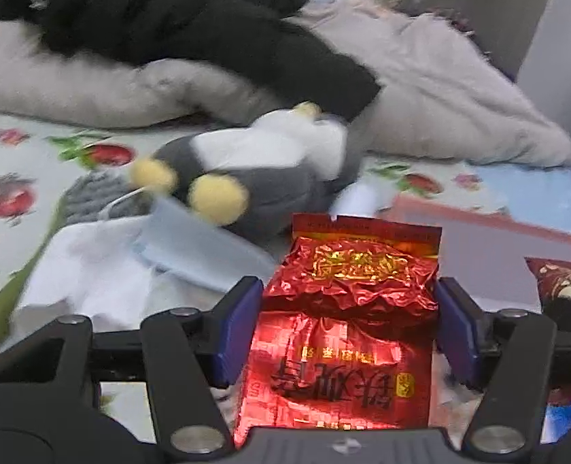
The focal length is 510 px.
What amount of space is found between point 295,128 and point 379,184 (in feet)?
0.708

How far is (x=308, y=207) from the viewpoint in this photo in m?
0.596

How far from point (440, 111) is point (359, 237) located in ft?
2.736

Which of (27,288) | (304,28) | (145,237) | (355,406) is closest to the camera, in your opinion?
(355,406)

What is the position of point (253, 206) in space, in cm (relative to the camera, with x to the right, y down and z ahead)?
(-3.2, -2.5, 51.3)

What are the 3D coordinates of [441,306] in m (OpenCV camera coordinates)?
(0.043, 0.021, 0.137)

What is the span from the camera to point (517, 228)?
21.81 inches

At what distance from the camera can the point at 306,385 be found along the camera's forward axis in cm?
13.8

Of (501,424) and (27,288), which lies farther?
(27,288)

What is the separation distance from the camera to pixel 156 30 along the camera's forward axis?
74.0cm

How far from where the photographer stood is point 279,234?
627mm

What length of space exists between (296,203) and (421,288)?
41.5 cm

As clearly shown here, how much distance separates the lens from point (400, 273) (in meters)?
0.156

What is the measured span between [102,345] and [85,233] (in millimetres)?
409

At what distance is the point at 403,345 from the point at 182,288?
15.81 inches

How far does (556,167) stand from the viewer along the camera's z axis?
3.444 ft

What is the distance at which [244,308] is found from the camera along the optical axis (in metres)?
0.127

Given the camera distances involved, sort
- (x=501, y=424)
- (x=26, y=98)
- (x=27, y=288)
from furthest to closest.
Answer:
1. (x=26, y=98)
2. (x=27, y=288)
3. (x=501, y=424)

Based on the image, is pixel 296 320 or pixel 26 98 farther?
pixel 26 98

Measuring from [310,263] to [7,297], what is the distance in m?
0.366

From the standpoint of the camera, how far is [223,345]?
10.4 centimetres

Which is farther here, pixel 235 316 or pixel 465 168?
pixel 465 168

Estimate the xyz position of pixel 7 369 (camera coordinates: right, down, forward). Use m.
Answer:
(-0.051, 0.026, 0.080)
